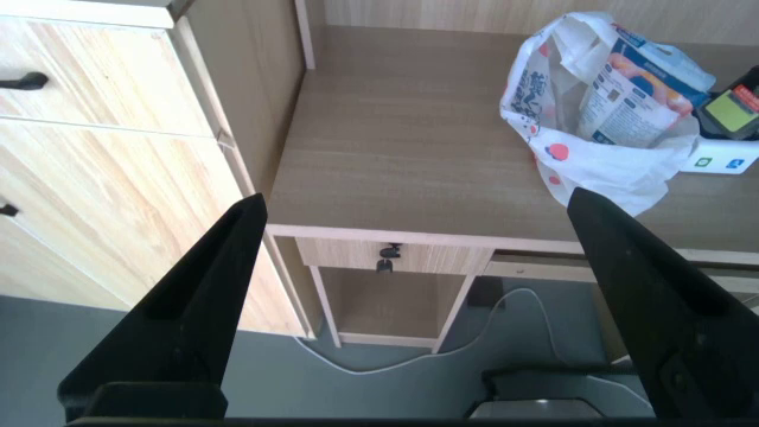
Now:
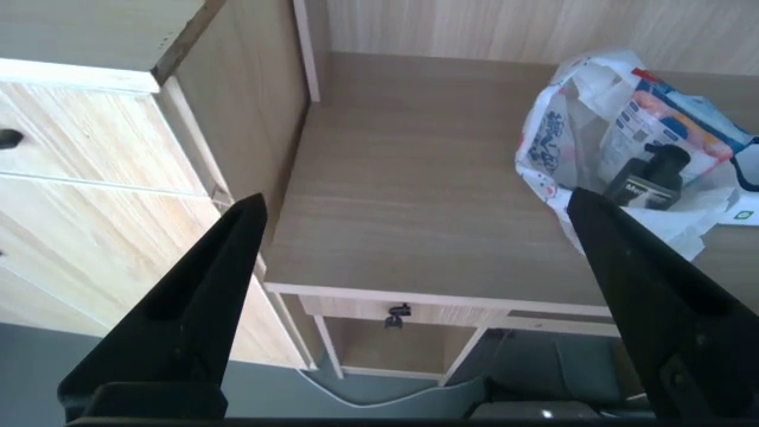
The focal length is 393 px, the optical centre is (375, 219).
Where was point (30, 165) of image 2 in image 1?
[52, 110]
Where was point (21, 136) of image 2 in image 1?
[47, 79]
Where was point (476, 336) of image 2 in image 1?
[464, 286]
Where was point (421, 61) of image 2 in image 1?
[411, 32]
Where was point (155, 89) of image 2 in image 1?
[170, 25]
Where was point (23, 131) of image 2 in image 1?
[48, 73]
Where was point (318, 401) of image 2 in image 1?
[317, 368]
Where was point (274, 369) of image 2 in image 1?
[274, 339]
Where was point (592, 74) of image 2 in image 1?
[572, 35]
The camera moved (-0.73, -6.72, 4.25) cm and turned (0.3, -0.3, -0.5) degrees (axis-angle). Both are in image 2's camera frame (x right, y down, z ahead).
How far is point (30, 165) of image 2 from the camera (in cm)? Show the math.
In image 1: (52, 110)
Lens distortion: small
Corrected for the turn = (52, 110) rotated by (-0.3, 0.3, 0.5) degrees = (57, 110)
Disparity in y = 110 − 165 = -55 px
Pixels from centre = 110 − 219 = -109 px
Depth = (focal length × move down − pixels from centre × move ahead) / disparity = (393 × (-6.72) − (-109) × 4.25) / (-55) = (-2640.96 − (-463.25)) / (-55) = -2177.71 / (-55) = 39.6 cm
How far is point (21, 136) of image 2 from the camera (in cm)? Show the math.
In image 1: (47, 79)
Lens distortion: small
Corrected for the turn = (47, 79) rotated by (-0.3, 0.3, 0.5) degrees = (52, 79)
Disparity in y = 79 − 136 = -57 px
Pixels from centre = 79 − 219 = -140 px
Depth = (focal length × move down − pixels from centre × move ahead) / disparity = (393 × (-6.72) − (-140) × 4.25) / (-57) = (-2640.96 − (-595)) / (-57) = -2045.96 / (-57) = 35.9 cm
